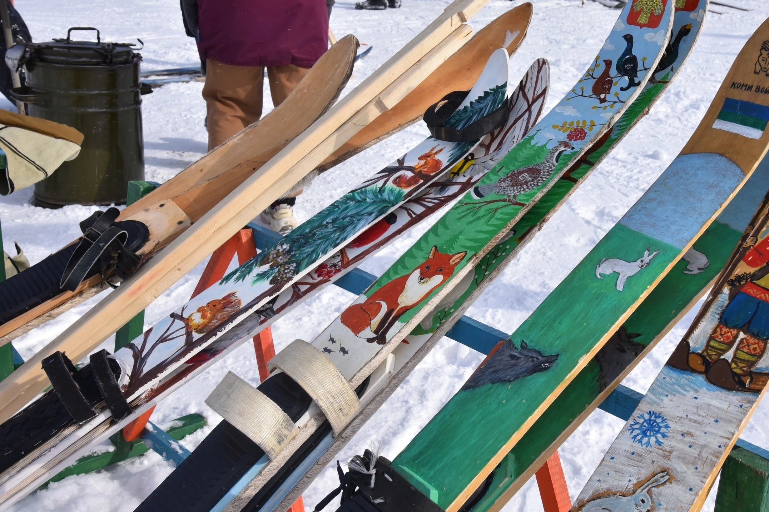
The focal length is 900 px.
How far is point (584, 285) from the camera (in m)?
1.675
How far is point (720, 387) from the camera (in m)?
1.592
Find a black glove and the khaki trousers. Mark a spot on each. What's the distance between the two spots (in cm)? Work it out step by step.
Black glove: at (188, 7), depth ≈ 306.5 cm
Khaki trousers: at (242, 96), depth ≈ 304.8 cm
Offset in the image plane ≈ 35.8 cm
Depth offset = 306.5 - 304.8 = 1.7 cm
Straight-line distance = √(offset in the image plane² + depth offset²) = √(35.8² + 1.7²) = 35.8 cm
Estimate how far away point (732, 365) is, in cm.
161.4
